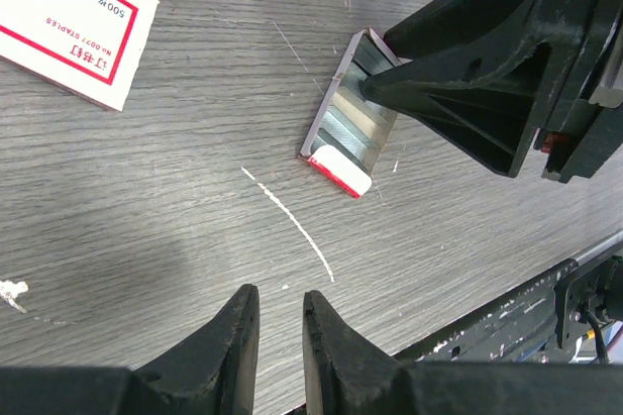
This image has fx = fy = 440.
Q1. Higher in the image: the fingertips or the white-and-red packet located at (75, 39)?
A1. In the image, the white-and-red packet located at (75, 39) appears higher than the fingertips.

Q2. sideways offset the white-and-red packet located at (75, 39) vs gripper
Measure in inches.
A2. Estimate: 2.4 inches to the left.

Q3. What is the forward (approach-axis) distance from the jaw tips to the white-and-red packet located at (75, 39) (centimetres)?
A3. 4.7 centimetres.

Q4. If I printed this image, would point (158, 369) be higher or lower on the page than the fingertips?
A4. Point (158, 369) is lower in the image.

